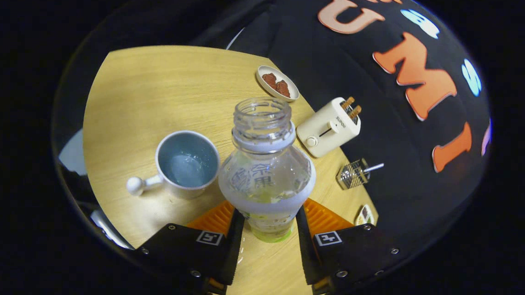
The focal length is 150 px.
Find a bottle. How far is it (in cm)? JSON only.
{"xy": [267, 167], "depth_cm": 8.0}
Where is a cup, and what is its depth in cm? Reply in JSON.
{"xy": [186, 165], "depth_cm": 18.0}
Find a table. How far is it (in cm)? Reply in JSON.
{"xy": [157, 88], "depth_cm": 21.8}
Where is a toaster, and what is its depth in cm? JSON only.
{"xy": [328, 127], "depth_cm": 34.5}
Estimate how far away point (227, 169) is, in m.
0.088
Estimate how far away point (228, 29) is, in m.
0.698
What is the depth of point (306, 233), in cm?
7.9
